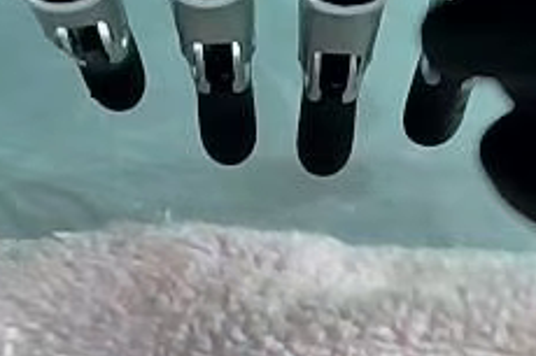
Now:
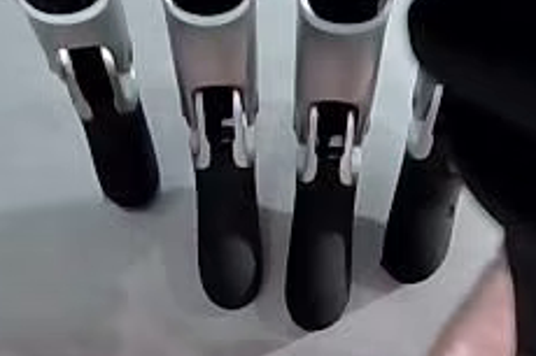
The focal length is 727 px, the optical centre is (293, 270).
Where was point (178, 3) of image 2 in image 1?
on the gripper
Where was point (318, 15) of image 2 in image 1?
on the gripper
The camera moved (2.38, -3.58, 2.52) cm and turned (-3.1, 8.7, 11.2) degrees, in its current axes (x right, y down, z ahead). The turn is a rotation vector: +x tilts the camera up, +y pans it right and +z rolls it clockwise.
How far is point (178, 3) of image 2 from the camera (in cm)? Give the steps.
Same point in image 1: it moves with the camera, so can't triangulate
Estimated depth ~ 13.5 cm
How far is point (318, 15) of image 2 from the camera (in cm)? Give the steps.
Same point in image 1: it moves with the camera, so can't triangulate
Estimated depth ~ 13.4 cm
